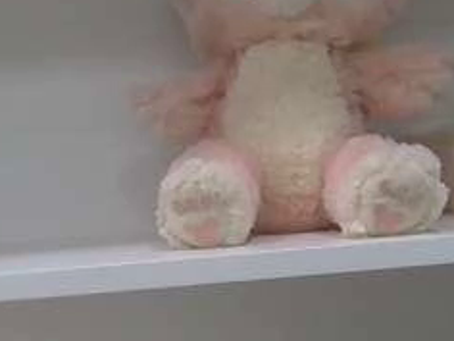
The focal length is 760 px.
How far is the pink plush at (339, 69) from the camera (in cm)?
58.2
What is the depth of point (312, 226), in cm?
58.0
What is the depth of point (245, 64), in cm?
60.1
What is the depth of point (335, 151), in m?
0.564
